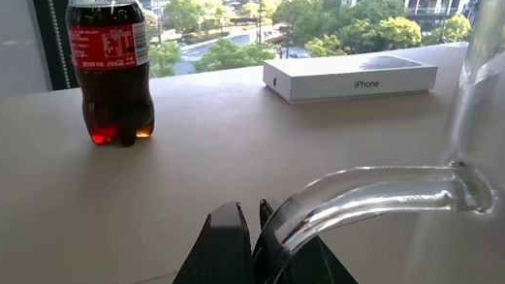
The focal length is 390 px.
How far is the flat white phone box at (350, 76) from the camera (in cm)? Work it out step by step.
Real size ~ 21.6 cm
Endpoints: (264, 82), (436, 71)
Apparent size = sqrt((436 - 264)**2 + (82 - 71)**2) = 172 px
Distance = focal length * real size / apparent size = 390 * 21.6 / 172 = 49.0 cm
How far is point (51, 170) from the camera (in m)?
0.327
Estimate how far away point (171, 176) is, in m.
0.310
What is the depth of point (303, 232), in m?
0.074
